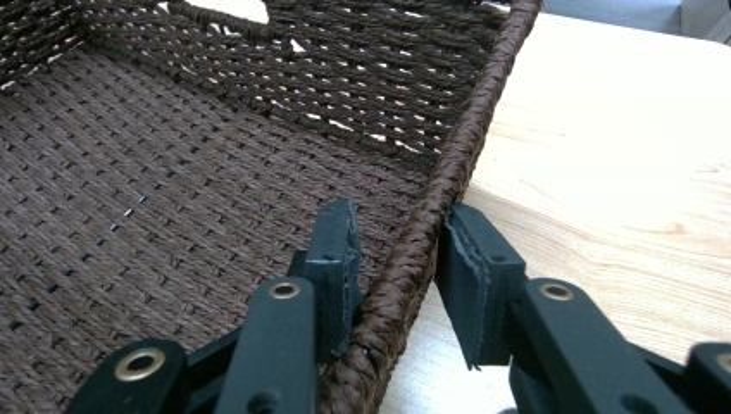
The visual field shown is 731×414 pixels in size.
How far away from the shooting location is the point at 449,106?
20.5 cm

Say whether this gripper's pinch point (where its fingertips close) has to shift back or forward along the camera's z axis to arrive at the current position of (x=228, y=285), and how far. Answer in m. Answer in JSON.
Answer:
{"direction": "forward", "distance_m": 0.084}

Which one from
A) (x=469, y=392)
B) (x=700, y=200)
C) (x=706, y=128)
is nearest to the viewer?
(x=469, y=392)

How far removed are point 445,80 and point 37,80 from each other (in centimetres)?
31.5

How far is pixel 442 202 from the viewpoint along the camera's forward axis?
95 millimetres

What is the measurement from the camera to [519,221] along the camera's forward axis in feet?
0.768

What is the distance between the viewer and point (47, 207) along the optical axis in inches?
8.96

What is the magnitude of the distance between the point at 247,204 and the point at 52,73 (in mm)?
218

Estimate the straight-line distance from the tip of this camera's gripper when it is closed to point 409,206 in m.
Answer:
0.109

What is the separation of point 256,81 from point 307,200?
95 mm

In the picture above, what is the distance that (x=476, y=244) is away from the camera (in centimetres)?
7.9

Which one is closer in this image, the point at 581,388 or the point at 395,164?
the point at 581,388

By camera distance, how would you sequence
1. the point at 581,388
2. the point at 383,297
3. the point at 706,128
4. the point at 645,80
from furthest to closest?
the point at 645,80, the point at 706,128, the point at 383,297, the point at 581,388

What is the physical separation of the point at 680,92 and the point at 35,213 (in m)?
0.475

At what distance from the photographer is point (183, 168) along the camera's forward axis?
9.64 inches

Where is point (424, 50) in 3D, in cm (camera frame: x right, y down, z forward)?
(3.1, -8.1, 19.4)

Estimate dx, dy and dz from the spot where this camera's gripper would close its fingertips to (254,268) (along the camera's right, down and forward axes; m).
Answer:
(-0.068, 0.027, 0.089)

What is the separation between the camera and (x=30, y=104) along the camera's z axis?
0.912ft

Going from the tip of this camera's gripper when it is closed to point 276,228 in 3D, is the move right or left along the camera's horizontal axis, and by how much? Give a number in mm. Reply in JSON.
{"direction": "left", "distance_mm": 59}

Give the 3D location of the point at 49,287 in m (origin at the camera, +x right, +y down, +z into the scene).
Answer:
(-0.169, 0.043, 0.199)

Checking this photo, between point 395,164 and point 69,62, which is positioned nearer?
point 395,164

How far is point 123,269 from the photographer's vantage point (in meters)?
0.204

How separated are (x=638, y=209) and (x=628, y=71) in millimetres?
156

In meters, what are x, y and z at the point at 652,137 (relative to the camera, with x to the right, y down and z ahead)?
(0.213, -0.051, 0.276)

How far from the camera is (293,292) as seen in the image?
69 millimetres

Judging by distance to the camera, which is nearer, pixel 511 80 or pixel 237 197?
pixel 237 197

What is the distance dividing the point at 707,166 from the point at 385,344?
11.85 inches
